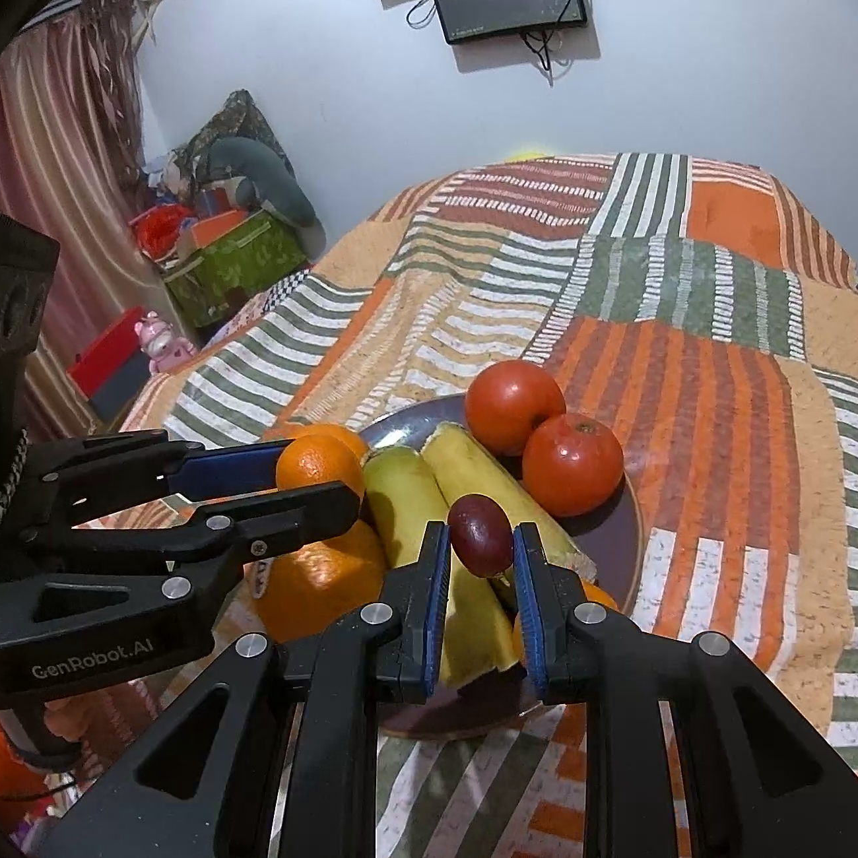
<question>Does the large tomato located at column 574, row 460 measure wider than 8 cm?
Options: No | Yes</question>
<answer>No</answer>
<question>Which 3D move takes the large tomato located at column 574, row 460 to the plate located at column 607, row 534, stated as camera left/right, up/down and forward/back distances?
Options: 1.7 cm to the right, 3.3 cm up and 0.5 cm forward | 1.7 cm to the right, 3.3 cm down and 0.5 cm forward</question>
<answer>1.7 cm to the right, 3.3 cm down and 0.5 cm forward</answer>
